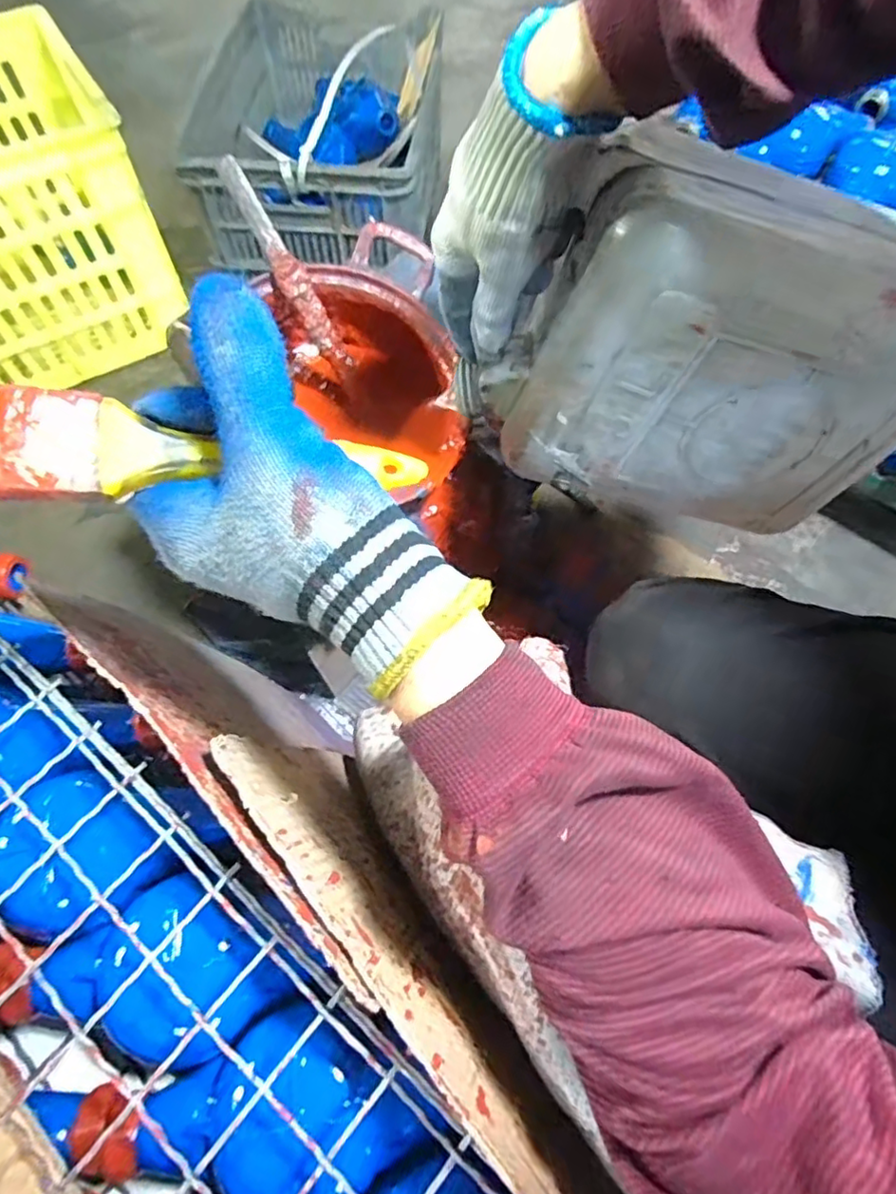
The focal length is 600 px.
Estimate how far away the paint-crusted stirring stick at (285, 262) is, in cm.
45.3
